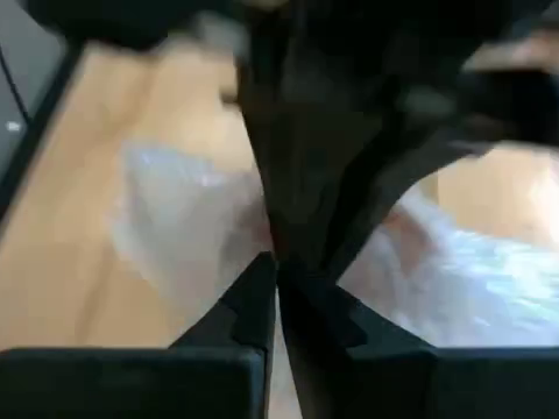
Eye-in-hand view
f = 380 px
Need depth of the spot at (264,311) from the camera.
A: 14.9cm
B: 7.0cm
B
How far away does the spot at (453,217) sit from the point where this was shot?
A: 12.4cm
B: 26.9cm
B
I need to know if the spot at (13,320) is closer than 10cm to the camera.
A: No
B: Yes
A
What's the camera depth reading for the spot at (63,134)?
A: 47.3cm
B: 88.4cm
C: 25.3cm
D: 165.2cm
C
Give the depth of the spot at (227,275) relative to the camera.
A: 10.5cm
B: 4.8cm
C: 22.8cm
D: 2.2cm
C
Measure the straight-line distance from the spot at (227,275) to the spot at (453,217).
A: 11.4cm
B: 16.0cm
B
